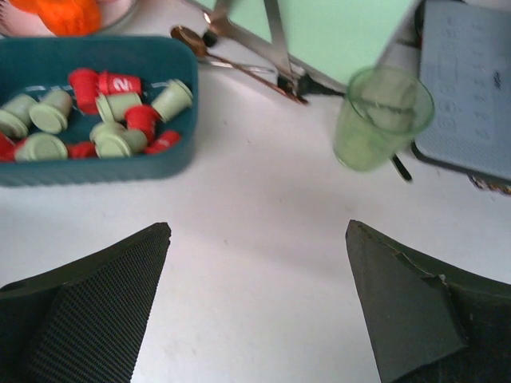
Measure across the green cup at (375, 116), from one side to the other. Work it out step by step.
True size ≈ 8.0 cm
Edges: (347, 87), (405, 147)
Size in the image = sqrt((405 - 347)^2 + (147 - 87)^2) = 83 px
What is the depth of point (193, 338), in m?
0.272
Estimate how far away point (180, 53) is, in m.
0.347
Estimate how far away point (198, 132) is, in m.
0.370
